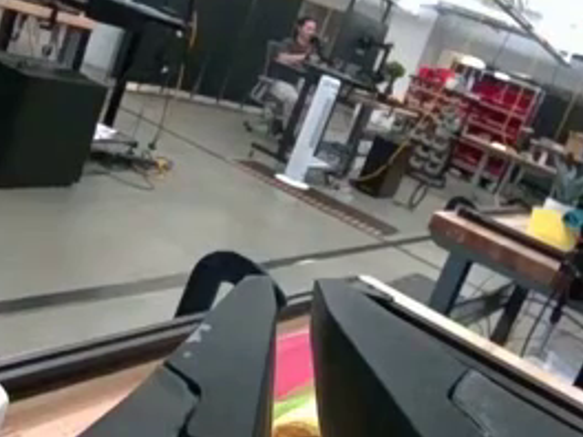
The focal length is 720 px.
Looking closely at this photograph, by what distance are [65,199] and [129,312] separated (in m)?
0.95

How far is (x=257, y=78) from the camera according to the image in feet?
15.92

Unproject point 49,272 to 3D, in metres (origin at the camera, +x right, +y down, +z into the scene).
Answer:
(-0.834, 0.185, 2.415)

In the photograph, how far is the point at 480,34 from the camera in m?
4.80

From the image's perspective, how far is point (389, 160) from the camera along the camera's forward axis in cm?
489.7

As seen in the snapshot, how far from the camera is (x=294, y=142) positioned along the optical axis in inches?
191.19

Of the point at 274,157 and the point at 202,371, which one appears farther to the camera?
the point at 274,157

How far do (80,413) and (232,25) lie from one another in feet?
14.94

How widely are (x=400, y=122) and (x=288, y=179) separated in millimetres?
858

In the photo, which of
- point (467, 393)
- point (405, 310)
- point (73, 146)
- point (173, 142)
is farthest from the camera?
point (173, 142)

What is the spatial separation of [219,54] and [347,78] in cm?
87.1

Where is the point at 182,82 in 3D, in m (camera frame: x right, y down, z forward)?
(-0.738, -0.911, 4.720)

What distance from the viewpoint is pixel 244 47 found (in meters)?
4.80

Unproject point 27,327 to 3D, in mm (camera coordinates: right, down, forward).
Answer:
(-769, 317, 2039)

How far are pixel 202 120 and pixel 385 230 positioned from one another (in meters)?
1.50

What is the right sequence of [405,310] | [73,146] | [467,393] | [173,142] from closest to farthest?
[467,393]
[405,310]
[73,146]
[173,142]

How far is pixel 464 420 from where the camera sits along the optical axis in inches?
2.62

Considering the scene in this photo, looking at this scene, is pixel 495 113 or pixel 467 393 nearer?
pixel 467 393

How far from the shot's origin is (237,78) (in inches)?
189.59

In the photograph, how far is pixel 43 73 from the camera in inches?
125.78

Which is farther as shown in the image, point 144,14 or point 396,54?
point 396,54

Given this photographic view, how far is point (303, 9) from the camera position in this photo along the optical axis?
15.897ft

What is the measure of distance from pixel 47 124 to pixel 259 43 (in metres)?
1.99
